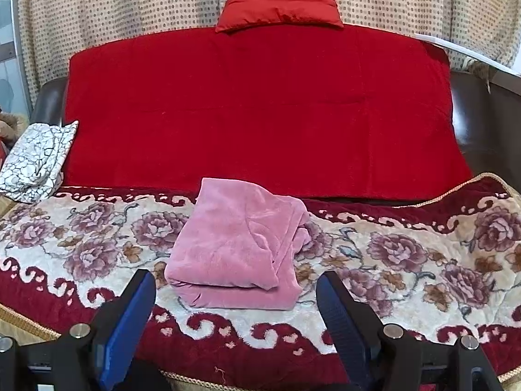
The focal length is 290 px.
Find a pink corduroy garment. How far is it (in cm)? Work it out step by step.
Pixel: (242, 237)
Endpoints: (178, 236), (293, 256)
Size in the image = √((293 − 178)² + (256 − 236)²) = 117 px
Real size ≈ 19.8 cm
Distance = focal length × real size ÷ size in the image = 290 × 19.8 ÷ 117 = 49.1 cm
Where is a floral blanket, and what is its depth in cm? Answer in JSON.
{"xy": [463, 262], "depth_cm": 46.0}
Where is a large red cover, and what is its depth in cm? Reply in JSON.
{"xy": [288, 109], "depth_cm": 76.2}
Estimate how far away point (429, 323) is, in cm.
34.9
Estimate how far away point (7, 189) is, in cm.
72.1
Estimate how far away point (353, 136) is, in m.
0.71
